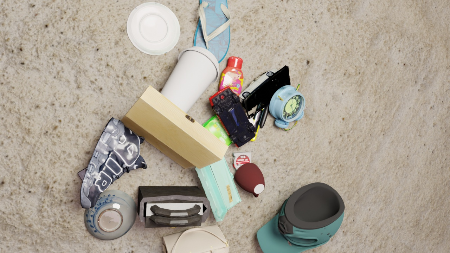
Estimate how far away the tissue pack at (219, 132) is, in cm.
102.7
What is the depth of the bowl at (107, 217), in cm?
92.6
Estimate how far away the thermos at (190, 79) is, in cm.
90.3
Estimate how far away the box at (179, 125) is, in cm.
87.3
